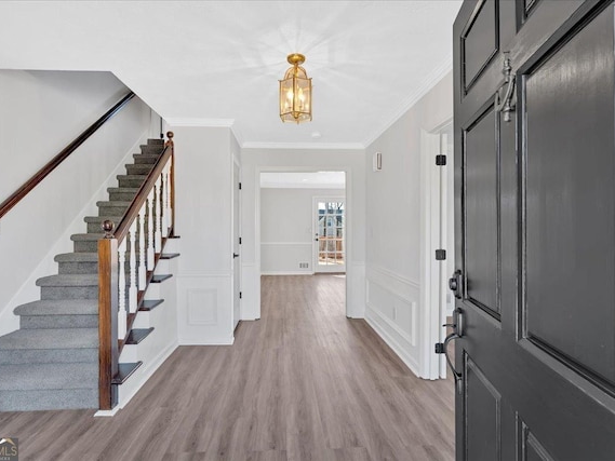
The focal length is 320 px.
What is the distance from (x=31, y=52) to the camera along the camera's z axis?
2.03 m

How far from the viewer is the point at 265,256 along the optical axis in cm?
864

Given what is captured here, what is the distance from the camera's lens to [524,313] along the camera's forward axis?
751 millimetres

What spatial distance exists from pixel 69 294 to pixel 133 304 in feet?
2.28

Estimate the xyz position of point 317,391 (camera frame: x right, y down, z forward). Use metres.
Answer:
(0.07, 1.22, 2.46)

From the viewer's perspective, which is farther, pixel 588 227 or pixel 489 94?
pixel 489 94

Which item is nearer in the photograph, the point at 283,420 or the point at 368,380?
the point at 283,420

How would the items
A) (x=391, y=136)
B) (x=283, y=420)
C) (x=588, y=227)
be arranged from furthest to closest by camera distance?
(x=391, y=136) > (x=283, y=420) > (x=588, y=227)

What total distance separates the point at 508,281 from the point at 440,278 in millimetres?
2001

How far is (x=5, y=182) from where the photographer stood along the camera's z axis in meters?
2.42

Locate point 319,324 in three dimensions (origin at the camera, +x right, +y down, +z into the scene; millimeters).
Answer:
(145, 1202, 4165)

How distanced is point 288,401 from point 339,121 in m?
2.70

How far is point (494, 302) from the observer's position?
919mm

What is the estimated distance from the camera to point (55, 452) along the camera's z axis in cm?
175

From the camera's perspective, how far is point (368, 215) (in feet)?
14.1

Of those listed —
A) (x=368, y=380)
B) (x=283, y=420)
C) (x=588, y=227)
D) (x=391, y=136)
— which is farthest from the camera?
(x=391, y=136)

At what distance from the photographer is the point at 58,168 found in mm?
3000

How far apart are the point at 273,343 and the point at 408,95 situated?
2.72 metres

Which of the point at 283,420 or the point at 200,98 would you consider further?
the point at 200,98

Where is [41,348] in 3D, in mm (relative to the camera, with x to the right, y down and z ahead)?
(-1923, 851, 2273)

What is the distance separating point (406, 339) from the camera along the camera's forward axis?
118 inches

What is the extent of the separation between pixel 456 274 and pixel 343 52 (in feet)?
5.30

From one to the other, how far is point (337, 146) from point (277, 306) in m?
2.61
